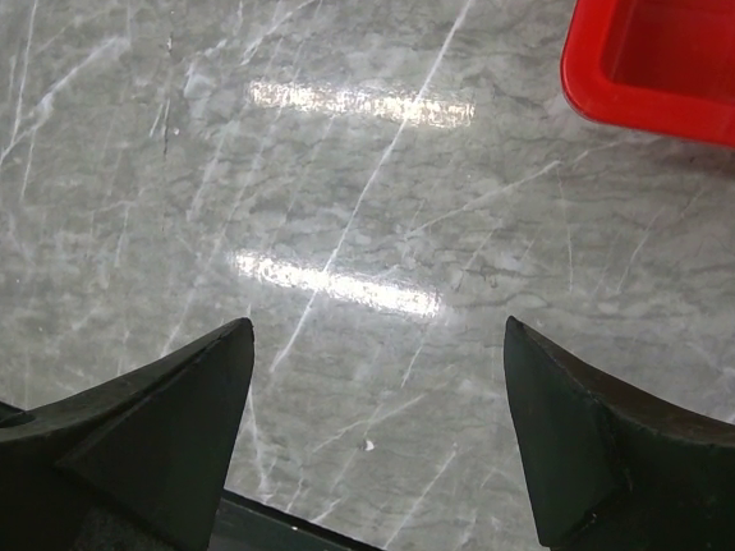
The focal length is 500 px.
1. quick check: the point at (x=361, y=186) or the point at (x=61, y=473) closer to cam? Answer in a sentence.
The point at (x=61, y=473) is in front.
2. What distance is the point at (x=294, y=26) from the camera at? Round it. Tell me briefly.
Around 30 centimeters.
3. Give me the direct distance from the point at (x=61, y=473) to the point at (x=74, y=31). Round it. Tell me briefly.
Roughly 39 centimeters.
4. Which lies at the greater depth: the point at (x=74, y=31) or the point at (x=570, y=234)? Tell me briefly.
Looks like the point at (x=74, y=31).
